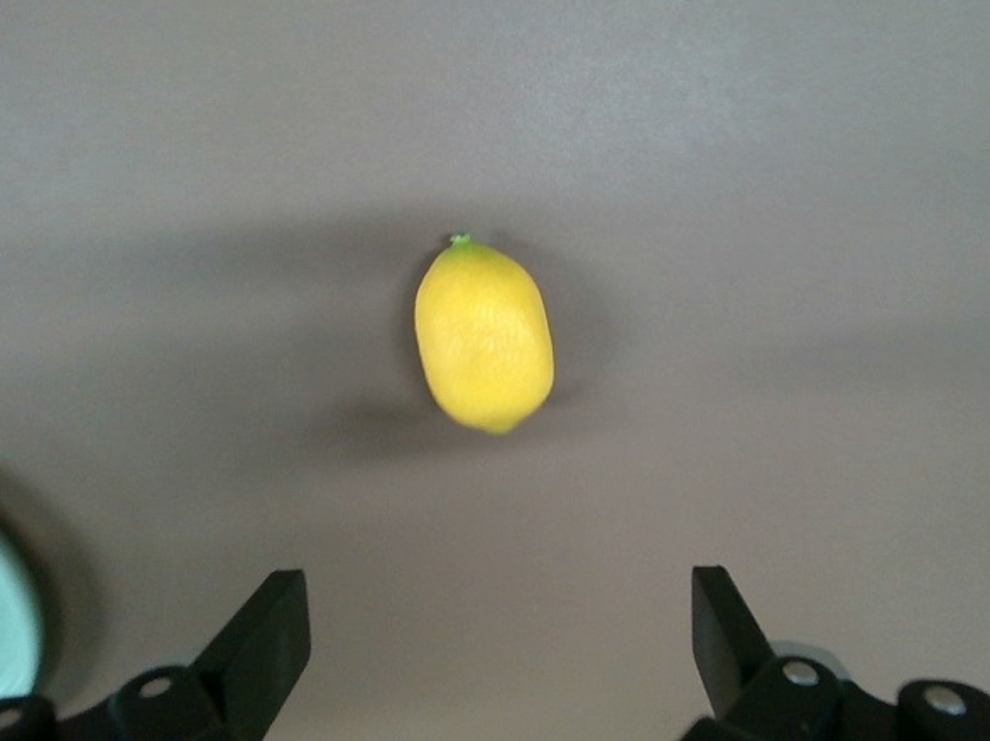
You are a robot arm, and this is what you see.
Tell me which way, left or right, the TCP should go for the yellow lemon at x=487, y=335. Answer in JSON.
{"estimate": "left"}
